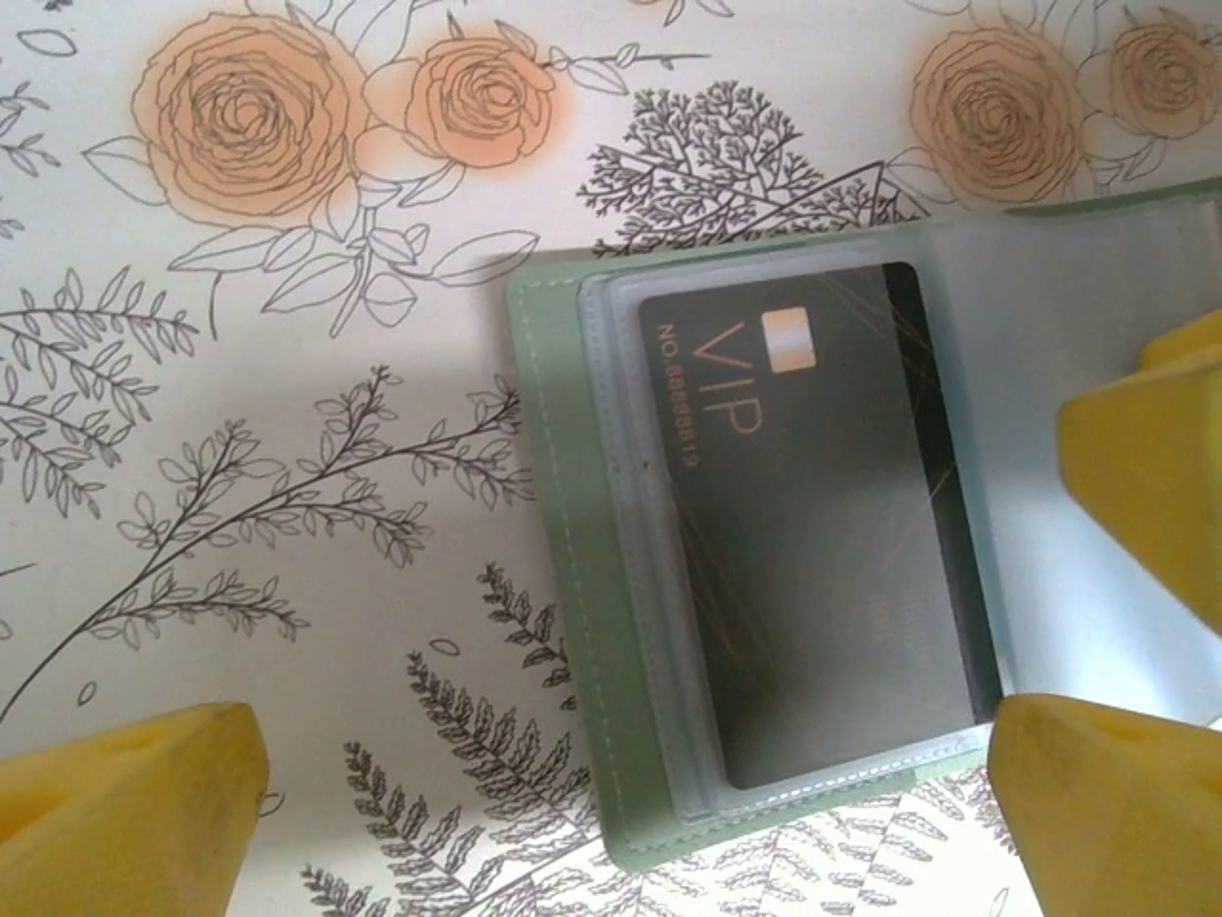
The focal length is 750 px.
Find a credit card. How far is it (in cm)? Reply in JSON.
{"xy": [846, 644], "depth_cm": 13.0}
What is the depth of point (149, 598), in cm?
12.4
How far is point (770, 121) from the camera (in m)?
0.147
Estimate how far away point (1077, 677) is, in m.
0.140
